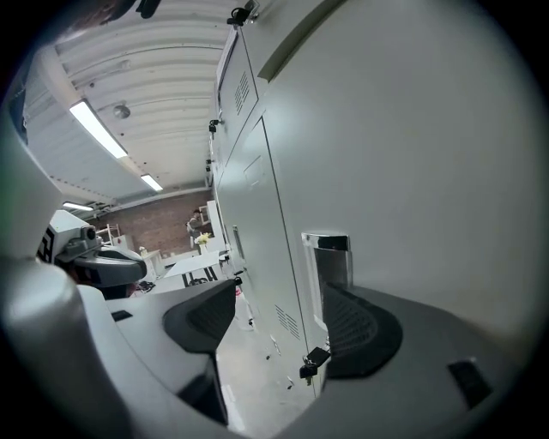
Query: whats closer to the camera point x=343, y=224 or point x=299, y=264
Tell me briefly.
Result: Point x=343, y=224 is the nearer one.
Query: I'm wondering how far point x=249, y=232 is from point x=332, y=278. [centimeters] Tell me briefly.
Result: Somewhere around 20.3 cm.
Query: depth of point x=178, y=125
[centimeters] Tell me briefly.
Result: Somewhere near 156.6 cm.
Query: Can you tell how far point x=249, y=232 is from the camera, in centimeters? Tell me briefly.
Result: 27.4 cm, roughly.
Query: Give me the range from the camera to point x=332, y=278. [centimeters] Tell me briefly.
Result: 10.4 cm or so.
